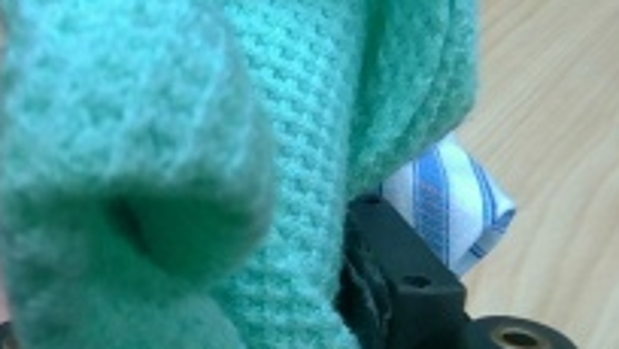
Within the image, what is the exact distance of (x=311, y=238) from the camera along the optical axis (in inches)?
3.02

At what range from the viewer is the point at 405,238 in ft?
0.324

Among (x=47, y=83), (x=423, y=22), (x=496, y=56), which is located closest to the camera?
(x=47, y=83)

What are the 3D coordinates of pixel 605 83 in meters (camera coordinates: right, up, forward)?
(0.166, 0.050, 0.423)

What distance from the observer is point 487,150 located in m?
0.376

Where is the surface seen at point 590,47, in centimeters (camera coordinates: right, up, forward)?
(16.4, 7.4, 44.2)

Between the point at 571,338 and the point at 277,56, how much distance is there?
0.275 metres

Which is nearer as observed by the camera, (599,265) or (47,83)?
(47,83)

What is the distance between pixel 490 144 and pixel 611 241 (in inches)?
2.99

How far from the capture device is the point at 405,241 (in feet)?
0.322

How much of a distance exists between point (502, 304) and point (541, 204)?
0.218ft

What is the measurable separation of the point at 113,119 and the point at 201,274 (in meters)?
0.019

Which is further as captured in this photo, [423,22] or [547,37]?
[547,37]

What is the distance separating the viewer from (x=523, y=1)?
462mm

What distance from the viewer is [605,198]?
1.204ft

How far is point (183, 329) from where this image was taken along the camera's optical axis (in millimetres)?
62

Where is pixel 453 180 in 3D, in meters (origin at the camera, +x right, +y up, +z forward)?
(0.025, -0.001, 0.127)

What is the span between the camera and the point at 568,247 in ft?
1.125

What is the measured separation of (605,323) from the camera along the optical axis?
319mm

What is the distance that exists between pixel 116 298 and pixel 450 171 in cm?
8.4

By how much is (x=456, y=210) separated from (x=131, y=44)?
0.275 ft

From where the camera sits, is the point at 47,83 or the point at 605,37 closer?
the point at 47,83

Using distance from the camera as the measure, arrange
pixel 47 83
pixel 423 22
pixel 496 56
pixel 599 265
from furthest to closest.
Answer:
1. pixel 496 56
2. pixel 599 265
3. pixel 423 22
4. pixel 47 83
